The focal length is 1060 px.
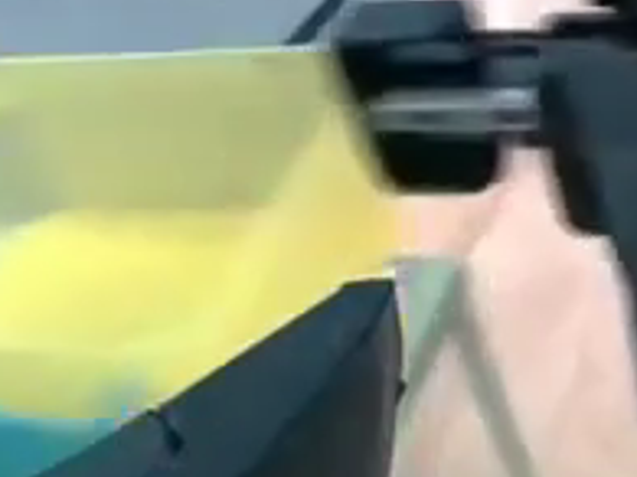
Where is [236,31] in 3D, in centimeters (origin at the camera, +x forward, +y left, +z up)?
(275.8, 19.8, 53.1)

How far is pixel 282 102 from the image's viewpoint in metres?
0.35

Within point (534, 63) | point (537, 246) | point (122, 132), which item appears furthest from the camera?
point (537, 246)

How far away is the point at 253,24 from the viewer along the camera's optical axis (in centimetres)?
276.3

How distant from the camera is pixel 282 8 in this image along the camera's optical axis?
2.77 m

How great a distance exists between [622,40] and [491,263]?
1.061ft

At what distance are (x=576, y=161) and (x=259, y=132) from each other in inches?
6.27

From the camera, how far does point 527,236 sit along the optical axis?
1.799ft

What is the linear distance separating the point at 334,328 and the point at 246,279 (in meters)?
0.18

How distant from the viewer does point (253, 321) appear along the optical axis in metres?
0.28

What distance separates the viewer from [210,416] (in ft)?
0.26

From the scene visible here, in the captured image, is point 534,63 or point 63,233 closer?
point 534,63

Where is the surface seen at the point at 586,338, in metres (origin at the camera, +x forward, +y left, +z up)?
(0.482, -0.124, -0.046)

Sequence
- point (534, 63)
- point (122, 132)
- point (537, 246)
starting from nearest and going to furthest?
point (534, 63) < point (122, 132) < point (537, 246)

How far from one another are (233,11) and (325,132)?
2.61 meters

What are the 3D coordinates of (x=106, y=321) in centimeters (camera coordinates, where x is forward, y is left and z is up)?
(39.0, 6.9, -2.7)

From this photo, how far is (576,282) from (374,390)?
0.43m

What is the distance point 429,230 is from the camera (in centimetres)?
58.1

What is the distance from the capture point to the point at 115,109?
39.8 centimetres

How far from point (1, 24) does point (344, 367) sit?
3.37 metres

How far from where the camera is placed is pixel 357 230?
33.0 cm

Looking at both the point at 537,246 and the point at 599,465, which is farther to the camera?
the point at 537,246

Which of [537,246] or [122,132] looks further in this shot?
[537,246]
